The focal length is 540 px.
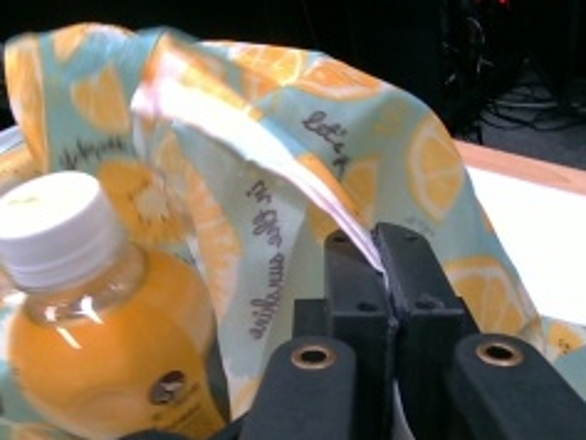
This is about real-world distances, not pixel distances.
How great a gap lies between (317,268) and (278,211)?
16 mm

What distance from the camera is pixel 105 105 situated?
16.4cm

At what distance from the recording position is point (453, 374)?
0.068 m

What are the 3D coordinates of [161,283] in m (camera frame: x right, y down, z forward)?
(-0.037, 0.018, 0.157)

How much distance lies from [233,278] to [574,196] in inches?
12.53

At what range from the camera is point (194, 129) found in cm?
12.7

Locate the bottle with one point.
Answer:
(92, 330)

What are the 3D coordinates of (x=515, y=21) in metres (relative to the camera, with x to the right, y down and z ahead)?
(0.793, -0.709, 1.875)

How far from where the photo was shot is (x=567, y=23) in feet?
4.675

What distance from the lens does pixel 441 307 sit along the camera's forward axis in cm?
7.5

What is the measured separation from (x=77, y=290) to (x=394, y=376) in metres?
0.098

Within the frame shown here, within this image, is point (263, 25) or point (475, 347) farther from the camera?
point (263, 25)

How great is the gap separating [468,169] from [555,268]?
126mm

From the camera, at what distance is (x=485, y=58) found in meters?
1.838

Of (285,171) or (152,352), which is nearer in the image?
(285,171)

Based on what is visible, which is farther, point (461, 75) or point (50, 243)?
point (461, 75)

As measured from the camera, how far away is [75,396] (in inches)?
5.79

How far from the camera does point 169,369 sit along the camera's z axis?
152mm
